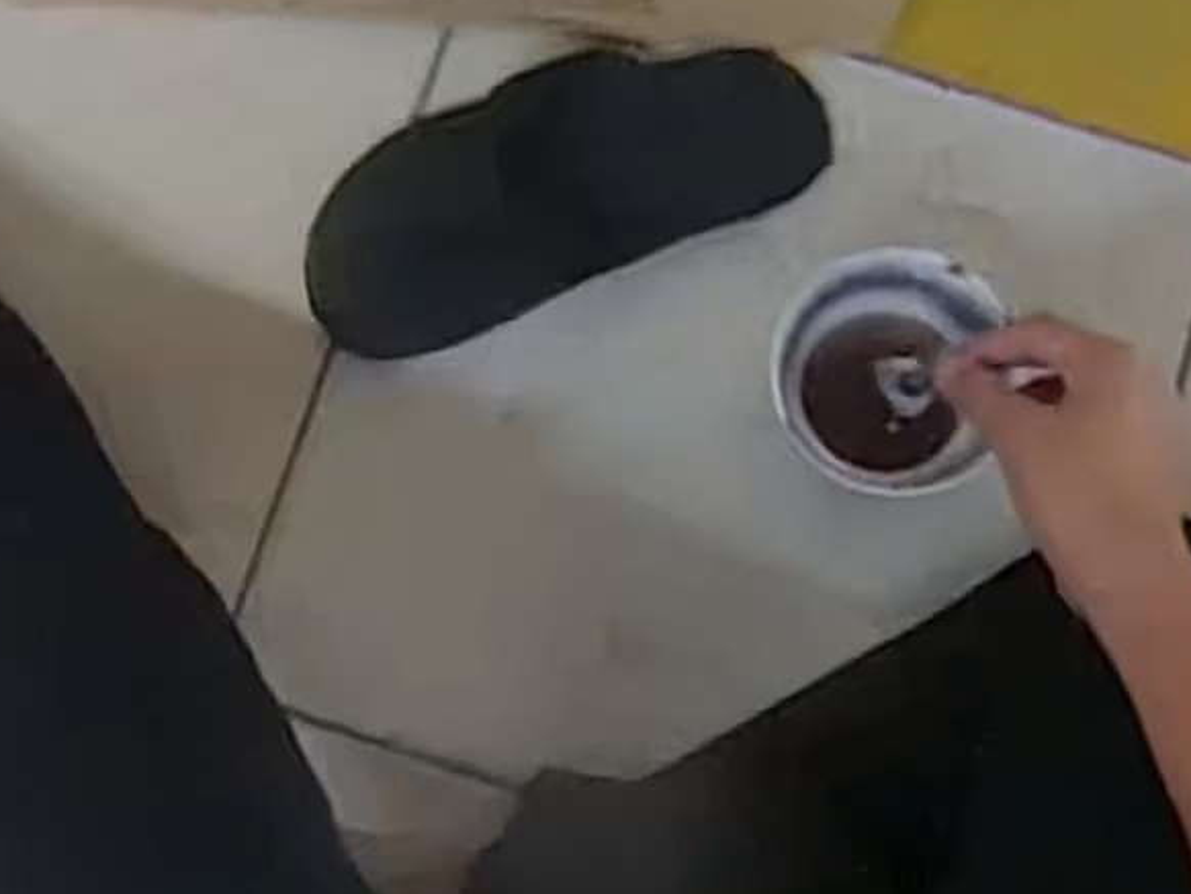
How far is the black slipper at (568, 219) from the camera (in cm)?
76.0
